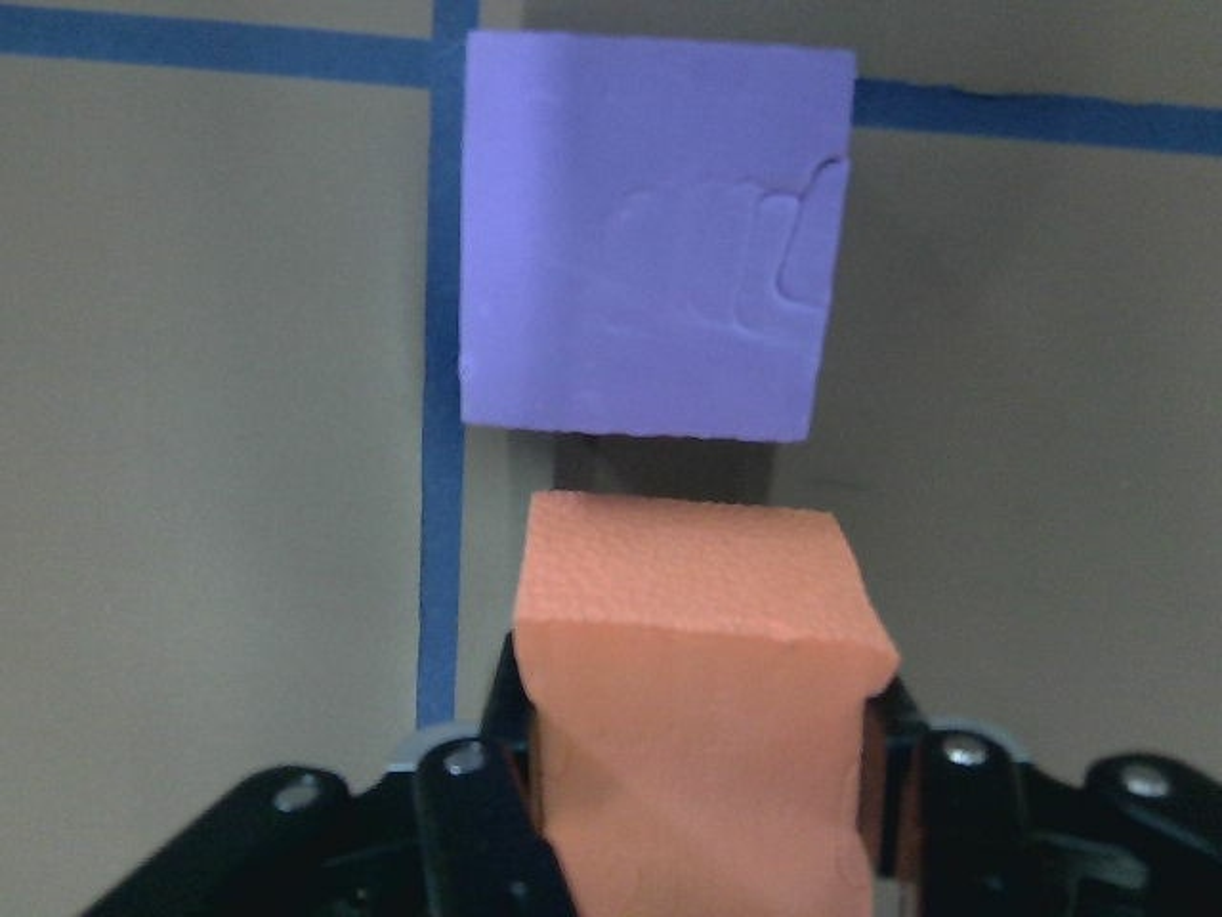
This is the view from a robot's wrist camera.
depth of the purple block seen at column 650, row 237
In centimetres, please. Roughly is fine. 14 cm.
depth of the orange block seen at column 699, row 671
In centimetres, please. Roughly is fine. 14 cm.
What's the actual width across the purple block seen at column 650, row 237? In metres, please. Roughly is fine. 0.06 m.
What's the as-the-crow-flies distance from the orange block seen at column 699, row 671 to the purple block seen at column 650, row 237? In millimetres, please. 68 mm.
